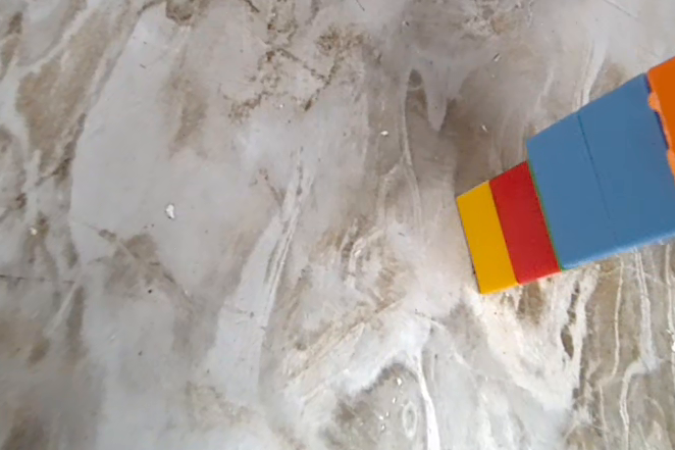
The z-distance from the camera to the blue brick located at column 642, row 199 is 0.15m.
